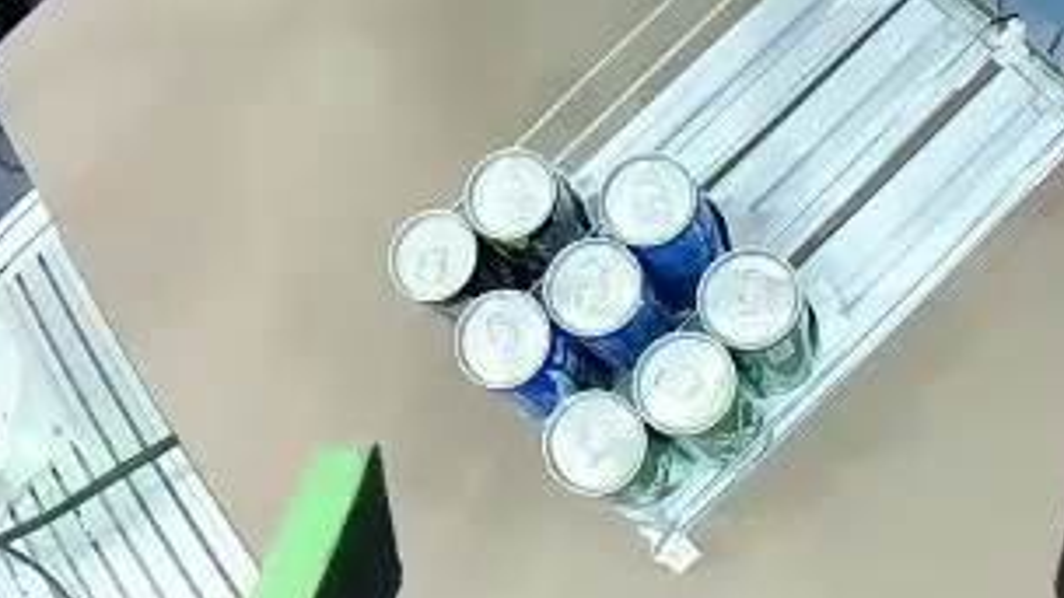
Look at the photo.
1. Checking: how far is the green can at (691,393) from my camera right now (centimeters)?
60.1 cm
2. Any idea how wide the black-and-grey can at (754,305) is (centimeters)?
4.6 cm
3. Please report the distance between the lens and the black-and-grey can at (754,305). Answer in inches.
24.1 in
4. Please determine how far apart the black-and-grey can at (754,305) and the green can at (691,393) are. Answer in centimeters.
5.3 cm
